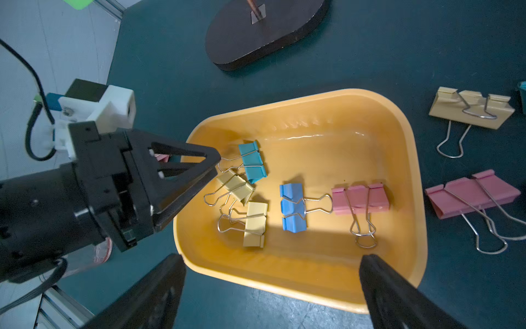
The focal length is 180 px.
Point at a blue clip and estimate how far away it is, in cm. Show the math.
Position in the image: (253, 162)
Edges: (247, 143), (258, 180)
Apparent span = sqrt((258 - 247)**2 + (180 - 143)**2) = 39 px
Real span ~ 5.2 cm
Depth = focal length * real span / apparent span = 180 * 5.2 / 39 = 24.0 cm
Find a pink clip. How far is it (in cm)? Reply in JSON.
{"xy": [448, 206], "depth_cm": 16.4}
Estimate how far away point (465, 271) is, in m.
0.162
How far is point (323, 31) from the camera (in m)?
0.269
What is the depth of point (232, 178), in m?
0.265
